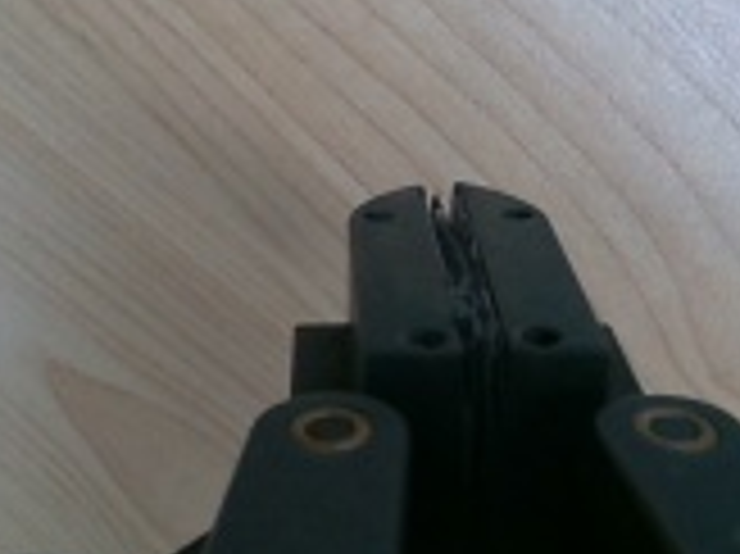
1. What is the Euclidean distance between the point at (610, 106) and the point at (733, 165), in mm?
Approximately 27 millimeters.
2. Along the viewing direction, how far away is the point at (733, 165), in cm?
Approximately 19.3 centimeters.
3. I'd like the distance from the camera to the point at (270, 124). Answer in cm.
Approximately 19.9 centimeters.
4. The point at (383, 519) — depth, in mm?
Approximately 64 millimeters.
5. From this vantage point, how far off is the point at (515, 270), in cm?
Approximately 9.7 centimeters.
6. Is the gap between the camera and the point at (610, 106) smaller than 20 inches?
Yes.
